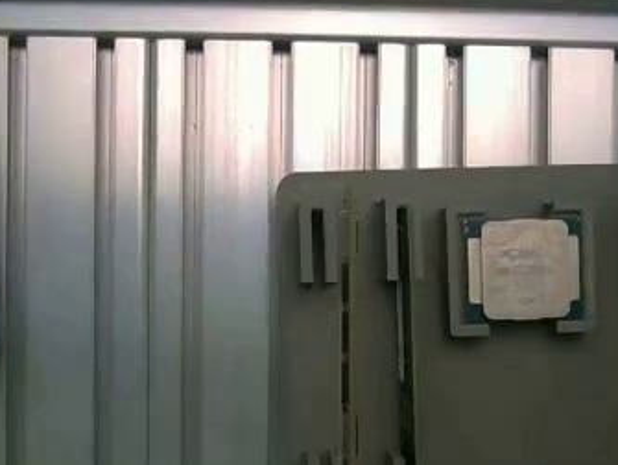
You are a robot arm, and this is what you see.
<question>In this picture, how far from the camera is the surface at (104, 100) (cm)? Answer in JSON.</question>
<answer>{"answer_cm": 33.8}</answer>
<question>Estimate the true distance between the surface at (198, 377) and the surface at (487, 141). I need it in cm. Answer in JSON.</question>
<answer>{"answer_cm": 17.1}</answer>
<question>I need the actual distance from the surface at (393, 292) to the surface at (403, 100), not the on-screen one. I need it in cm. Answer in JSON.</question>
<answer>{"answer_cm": 8.9}</answer>
